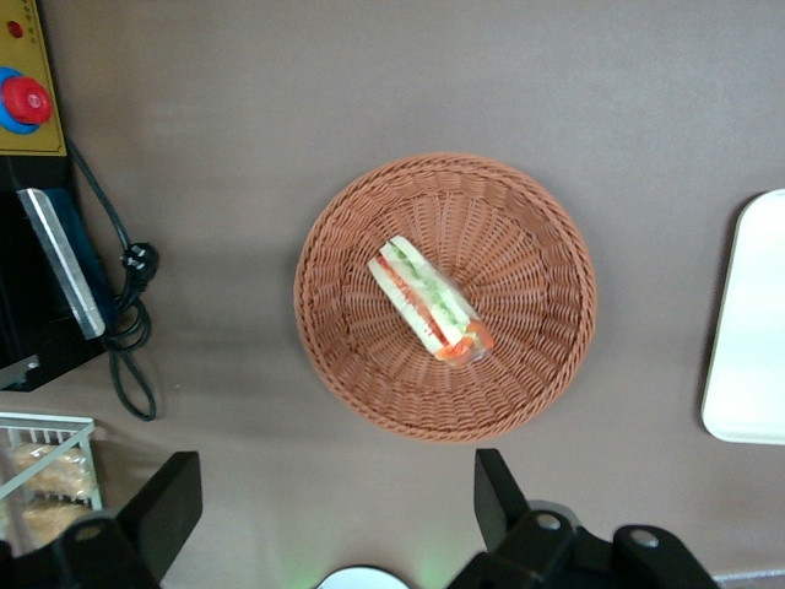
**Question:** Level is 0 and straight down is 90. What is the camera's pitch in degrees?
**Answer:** 72

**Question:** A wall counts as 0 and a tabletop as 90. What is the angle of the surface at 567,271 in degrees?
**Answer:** 28

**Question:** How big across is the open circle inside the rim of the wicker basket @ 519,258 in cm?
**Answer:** 27.2

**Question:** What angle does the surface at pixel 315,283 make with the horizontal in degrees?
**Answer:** 62

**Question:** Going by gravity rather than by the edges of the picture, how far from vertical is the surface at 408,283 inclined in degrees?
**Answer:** 37

